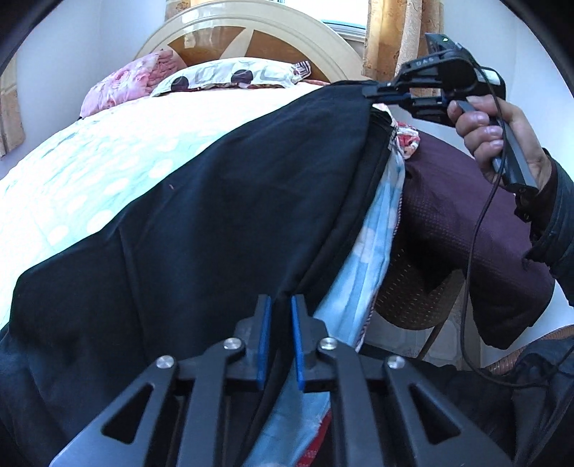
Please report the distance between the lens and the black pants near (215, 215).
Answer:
roughly 0.139 metres
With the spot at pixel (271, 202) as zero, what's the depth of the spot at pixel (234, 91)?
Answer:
roughly 0.414 metres
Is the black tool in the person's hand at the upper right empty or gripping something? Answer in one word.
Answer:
Gripping
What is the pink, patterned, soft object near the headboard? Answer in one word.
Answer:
Pillow
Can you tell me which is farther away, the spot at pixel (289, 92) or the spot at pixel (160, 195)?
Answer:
the spot at pixel (289, 92)
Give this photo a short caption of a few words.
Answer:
Handling black clothing on a bed
